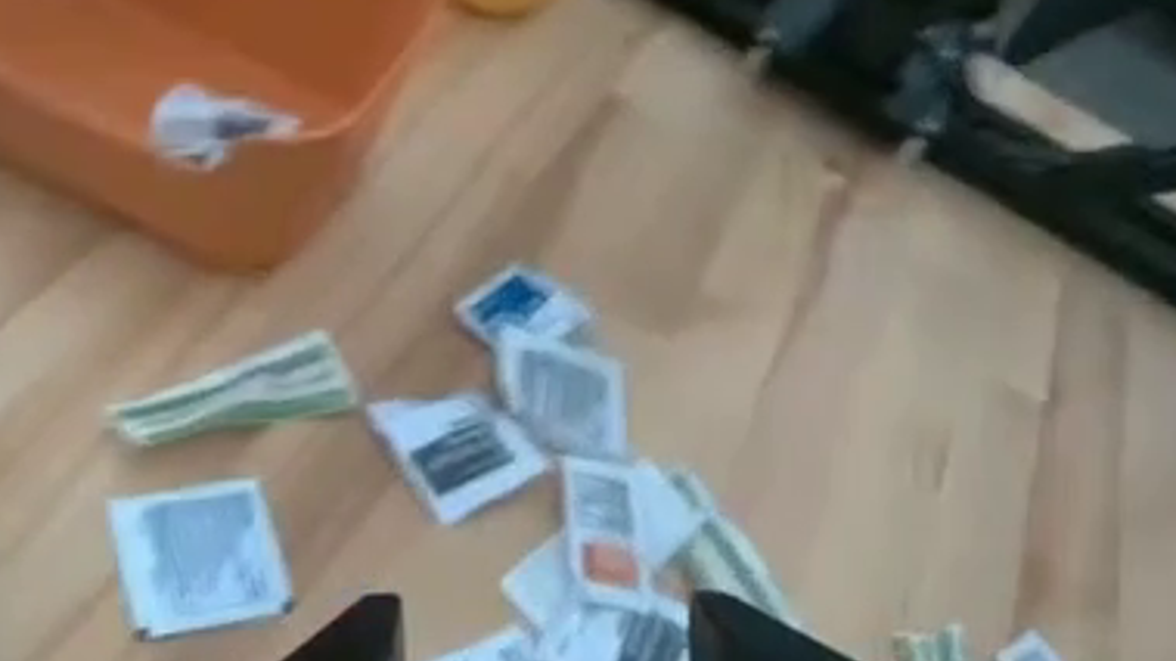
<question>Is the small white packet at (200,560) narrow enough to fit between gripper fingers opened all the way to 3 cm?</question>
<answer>Nope</answer>
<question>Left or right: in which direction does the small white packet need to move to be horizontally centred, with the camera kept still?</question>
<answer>Right</answer>
